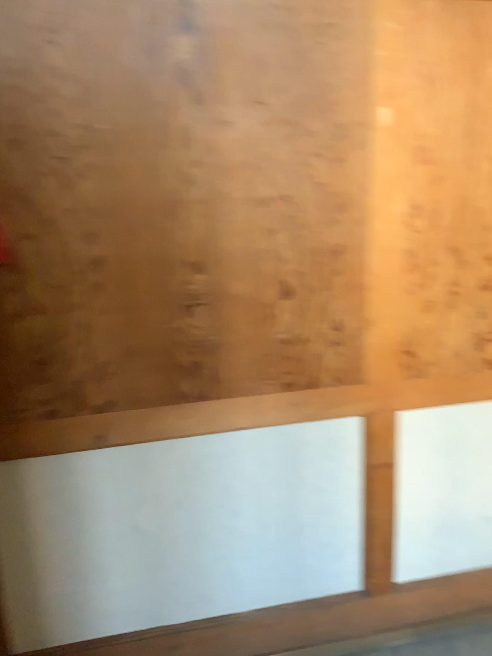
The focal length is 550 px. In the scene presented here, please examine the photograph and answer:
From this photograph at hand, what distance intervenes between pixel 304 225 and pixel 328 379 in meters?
0.48

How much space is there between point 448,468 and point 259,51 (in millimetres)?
1476

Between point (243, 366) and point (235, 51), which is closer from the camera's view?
point (235, 51)

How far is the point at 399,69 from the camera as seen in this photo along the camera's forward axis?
60.7 inches

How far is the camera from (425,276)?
1698 millimetres

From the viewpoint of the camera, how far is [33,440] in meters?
1.55

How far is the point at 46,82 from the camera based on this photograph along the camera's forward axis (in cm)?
136

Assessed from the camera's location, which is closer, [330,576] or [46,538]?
[46,538]

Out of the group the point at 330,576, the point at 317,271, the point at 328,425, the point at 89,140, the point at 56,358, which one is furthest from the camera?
the point at 330,576

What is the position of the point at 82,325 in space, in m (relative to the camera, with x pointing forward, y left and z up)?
(1.50, 0.45, -0.01)

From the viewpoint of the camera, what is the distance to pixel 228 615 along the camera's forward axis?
71.7 inches

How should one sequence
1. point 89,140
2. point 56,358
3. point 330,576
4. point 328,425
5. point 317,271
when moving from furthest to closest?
point 330,576 → point 328,425 → point 317,271 → point 56,358 → point 89,140

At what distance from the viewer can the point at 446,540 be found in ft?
6.45

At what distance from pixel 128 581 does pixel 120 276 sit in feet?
3.20

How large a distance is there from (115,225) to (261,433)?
770 millimetres

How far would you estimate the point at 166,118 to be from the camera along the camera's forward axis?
1.43m

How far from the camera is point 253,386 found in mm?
1653

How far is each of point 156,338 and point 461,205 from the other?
1.01 m

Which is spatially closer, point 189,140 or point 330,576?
point 189,140

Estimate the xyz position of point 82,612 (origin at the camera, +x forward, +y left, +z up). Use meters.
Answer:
(1.71, 0.51, -0.91)

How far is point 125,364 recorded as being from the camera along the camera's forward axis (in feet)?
5.09

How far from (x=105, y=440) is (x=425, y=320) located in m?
1.05

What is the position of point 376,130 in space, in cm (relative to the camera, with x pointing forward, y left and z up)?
(156, -38, 54)
